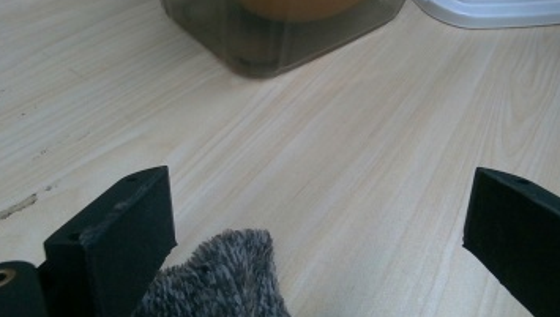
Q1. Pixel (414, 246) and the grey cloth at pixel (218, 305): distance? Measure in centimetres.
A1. Looks like 10.7 centimetres.

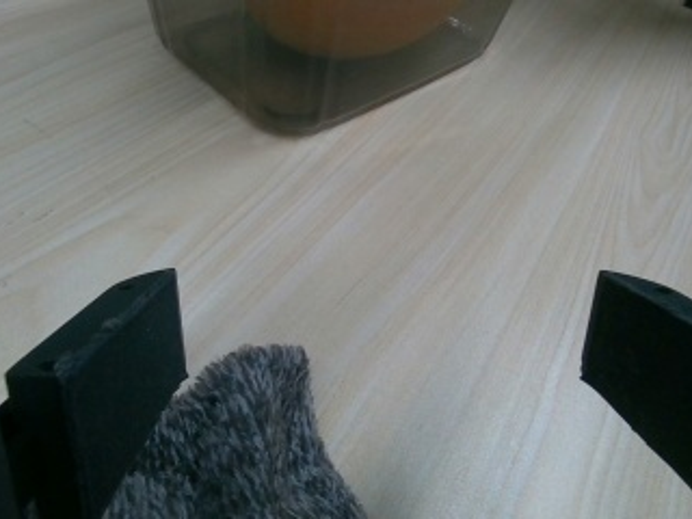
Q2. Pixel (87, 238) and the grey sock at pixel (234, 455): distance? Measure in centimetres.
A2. Looks like 11.5 centimetres.

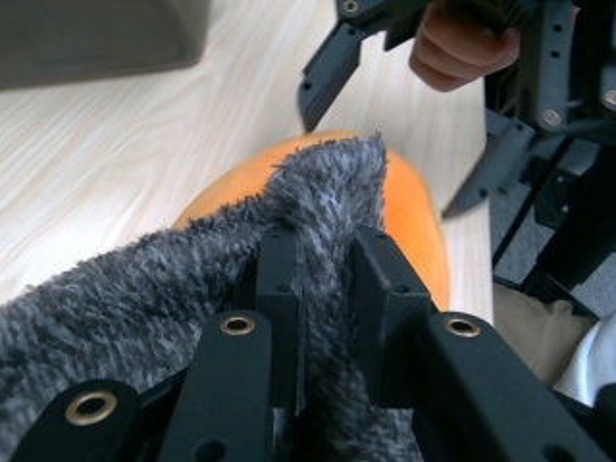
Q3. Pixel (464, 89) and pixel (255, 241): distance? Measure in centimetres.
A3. Looks like 37.3 centimetres.

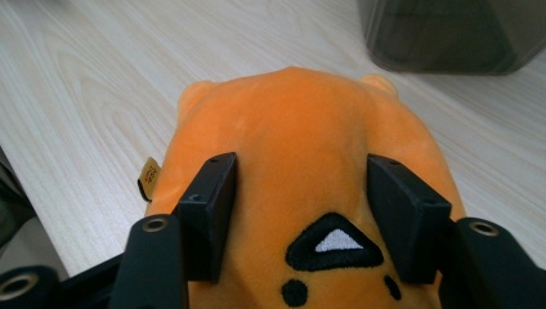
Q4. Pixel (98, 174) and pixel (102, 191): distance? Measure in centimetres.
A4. Looks like 1.3 centimetres.

